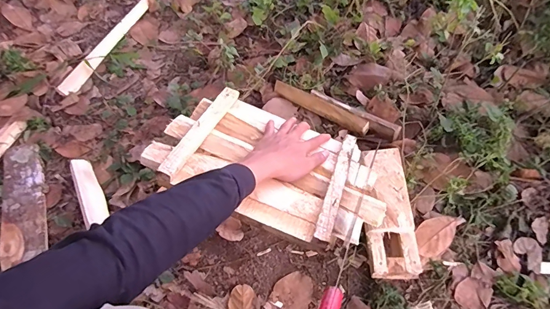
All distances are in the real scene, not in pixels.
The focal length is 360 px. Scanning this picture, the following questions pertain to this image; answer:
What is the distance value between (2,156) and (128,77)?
14.52 inches

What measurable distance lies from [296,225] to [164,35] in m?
0.847

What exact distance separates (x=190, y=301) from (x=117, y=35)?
2.631 feet

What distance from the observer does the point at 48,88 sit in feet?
3.223

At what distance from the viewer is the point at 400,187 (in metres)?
0.744

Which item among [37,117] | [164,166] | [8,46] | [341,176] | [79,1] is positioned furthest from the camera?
[79,1]

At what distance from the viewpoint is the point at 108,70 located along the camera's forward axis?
3.358ft

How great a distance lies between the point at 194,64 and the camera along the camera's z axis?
102.8cm

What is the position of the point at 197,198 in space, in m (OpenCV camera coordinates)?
(-0.090, 0.051, 0.419)

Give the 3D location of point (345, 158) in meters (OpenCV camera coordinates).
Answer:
(0.120, 0.007, 0.619)

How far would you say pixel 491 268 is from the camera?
0.716 m

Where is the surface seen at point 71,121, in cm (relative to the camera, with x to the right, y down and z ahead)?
(-53.4, -8.4, 94.4)

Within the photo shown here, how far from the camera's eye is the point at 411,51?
0.993m

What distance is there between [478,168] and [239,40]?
70.7 centimetres

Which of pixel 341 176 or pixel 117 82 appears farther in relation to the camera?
pixel 117 82

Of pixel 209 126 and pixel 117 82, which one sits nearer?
pixel 209 126

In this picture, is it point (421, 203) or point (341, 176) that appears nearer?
point (341, 176)

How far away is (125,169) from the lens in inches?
33.56

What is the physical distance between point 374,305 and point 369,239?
12.7cm

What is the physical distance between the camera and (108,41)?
3.496 ft

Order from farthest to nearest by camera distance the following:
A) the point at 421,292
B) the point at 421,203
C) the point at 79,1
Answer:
the point at 79,1 > the point at 421,203 > the point at 421,292

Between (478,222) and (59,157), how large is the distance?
983mm

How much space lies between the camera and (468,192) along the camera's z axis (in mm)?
782
